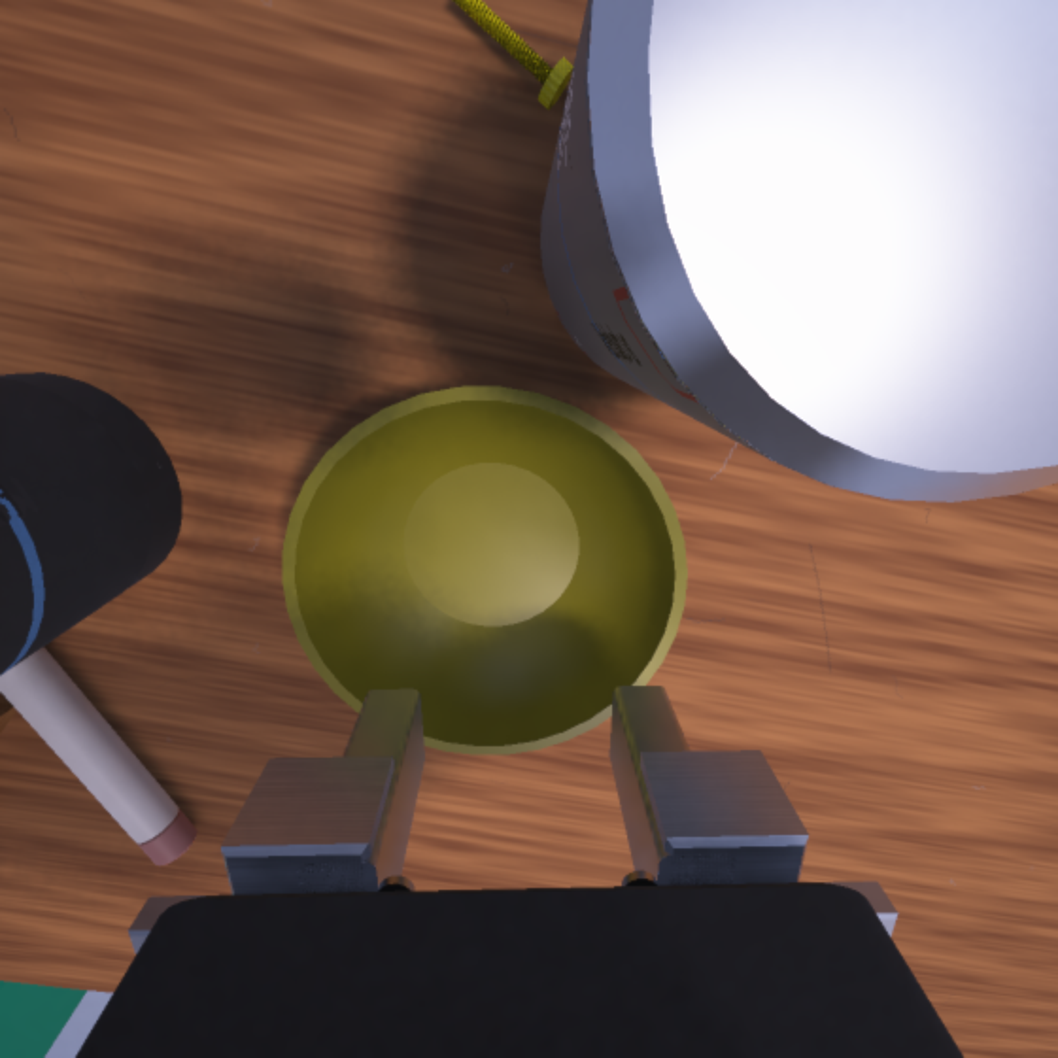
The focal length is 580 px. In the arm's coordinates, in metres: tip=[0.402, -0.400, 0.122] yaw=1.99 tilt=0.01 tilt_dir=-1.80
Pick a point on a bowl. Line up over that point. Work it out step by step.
Bowl: pixel (486, 567)
Where the gripper would land: (517, 618)
Gap right in the image ≈ -0.009 m
Gap up in the image ≈ 0.017 m
Image right, in the arm's axes = (cos(yaw), sin(yaw)) = (cos(1.99), sin(1.99)) = (-0.407, 0.913)
Image up, in the arm's axes = (-sin(yaw), cos(yaw)) = (-0.913, -0.407)
Move = gap right × image right + gap up × image up = -0.009 × (-0.407, 0.913) + 0.017 × (-0.913, -0.407) = (-0.012, -0.015) m
Goal = tip + move = (0.402, -0.400) + (-0.012, -0.015) = (0.390, -0.415) m
Length of the move = √((-0.012)² + (-0.015)²) = 0.019 m
Lined up before the move (within 0.02 m)? 0.019 < 0.02, so yes
